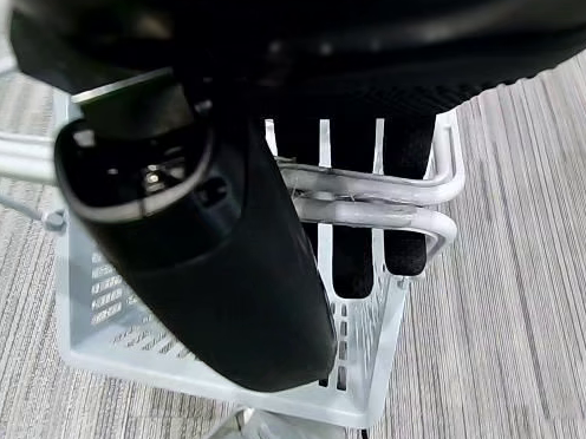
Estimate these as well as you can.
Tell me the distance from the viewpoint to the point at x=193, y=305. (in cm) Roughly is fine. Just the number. 6
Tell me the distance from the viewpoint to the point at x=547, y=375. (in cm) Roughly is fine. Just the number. 54
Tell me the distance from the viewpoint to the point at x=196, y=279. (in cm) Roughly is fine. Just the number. 6
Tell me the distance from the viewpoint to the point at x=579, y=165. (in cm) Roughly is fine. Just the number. 69
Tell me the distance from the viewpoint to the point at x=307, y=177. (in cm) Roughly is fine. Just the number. 10
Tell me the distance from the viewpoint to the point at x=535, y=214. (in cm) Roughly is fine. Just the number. 65
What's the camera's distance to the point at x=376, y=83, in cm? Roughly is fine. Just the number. 6
